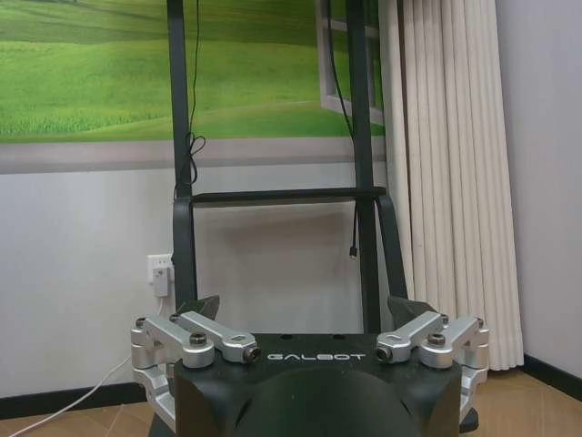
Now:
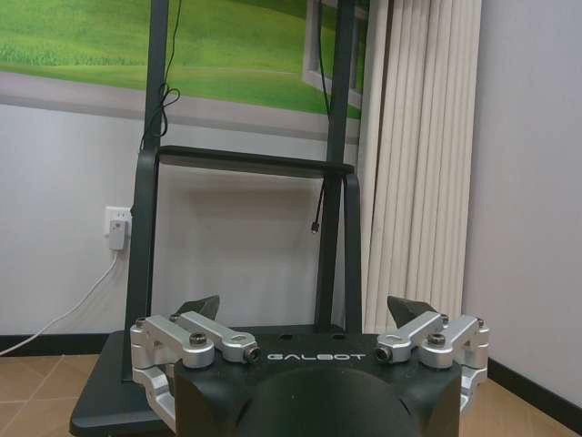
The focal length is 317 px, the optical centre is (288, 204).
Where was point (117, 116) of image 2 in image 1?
[150, 168]
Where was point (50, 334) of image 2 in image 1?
[109, 385]
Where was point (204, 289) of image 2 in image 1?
[249, 325]
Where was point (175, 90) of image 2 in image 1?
[201, 137]
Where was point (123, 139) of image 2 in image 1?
[157, 189]
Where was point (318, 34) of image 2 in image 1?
[331, 59]
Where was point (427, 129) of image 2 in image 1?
[456, 137]
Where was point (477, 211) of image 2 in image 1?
[523, 214]
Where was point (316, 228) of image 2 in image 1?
[354, 253]
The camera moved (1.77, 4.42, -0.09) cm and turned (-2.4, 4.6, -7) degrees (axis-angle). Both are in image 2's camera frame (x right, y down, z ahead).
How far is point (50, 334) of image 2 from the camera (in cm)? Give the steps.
In image 1: (109, 385)
Lens distortion: small
With the camera's turn undone = (109, 385) rotated by (2.4, -4.6, 7) degrees = (57, 352)
Parallax in y = 352 - 334 = 18 px
Pixels from centre = 352 - 204 = 148 px
Depth = (focal length * move down - pixels from centre * move ahead) / parallax = (317 * 4.42 - 148 * (-0.09)) / 18 = (1401.14 - (-13.32)) / 18 = 1414.46 / 18 = 78.6 cm
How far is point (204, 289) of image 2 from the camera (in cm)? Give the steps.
In image 1: (249, 325)
Lens distortion: small
With the camera's turn undone = (249, 325) rotated by (2.4, -4.6, 7) degrees = (210, 305)
Parallax in y = 305 - 289 = 16 px
Pixels from centre = 305 - 204 = 101 px
Depth = (focal length * move down - pixels from centre * move ahead) / parallax = (317 * 4.42 - 101 * (-0.09)) / 16 = (1401.14 - (-9.09)) / 16 = 1410.23 / 16 = 88.1 cm
